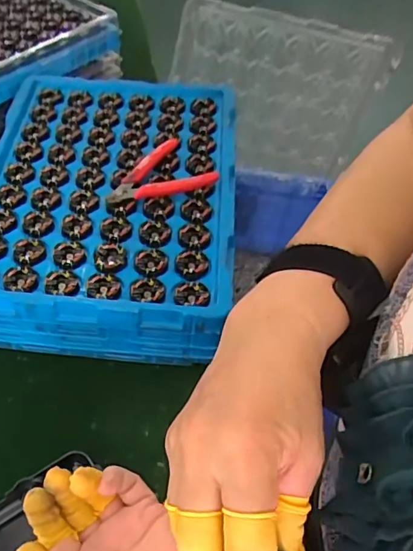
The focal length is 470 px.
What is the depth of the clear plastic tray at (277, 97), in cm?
66.3
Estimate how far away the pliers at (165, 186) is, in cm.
50.7
